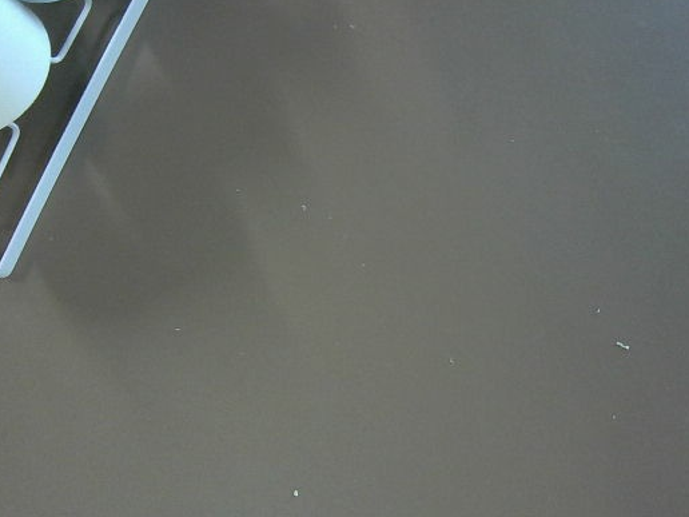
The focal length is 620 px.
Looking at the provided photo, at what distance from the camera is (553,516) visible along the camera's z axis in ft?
1.19

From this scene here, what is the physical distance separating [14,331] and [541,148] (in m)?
0.33

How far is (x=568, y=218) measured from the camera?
36.4 centimetres

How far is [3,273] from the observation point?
14.71 inches

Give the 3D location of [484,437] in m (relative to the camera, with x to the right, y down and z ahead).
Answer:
(0.082, 0.105, 0.364)

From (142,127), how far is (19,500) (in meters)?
0.23

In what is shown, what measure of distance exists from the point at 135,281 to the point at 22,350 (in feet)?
0.26

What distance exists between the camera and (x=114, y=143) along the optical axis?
1.233 ft

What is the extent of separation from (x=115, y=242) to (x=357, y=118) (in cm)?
16.3

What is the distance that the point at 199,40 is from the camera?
37.4 cm

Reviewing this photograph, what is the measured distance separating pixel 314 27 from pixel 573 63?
15.7cm

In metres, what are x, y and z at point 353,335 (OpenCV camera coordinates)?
(0.005, 0.046, 0.368)

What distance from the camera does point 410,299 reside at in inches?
14.46

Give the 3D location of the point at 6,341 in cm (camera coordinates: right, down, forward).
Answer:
(-20.4, 5.0, 37.7)

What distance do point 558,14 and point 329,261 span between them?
202 millimetres

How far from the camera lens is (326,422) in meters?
0.37

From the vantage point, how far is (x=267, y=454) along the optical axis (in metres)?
0.37

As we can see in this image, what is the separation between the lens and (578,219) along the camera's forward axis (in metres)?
0.36
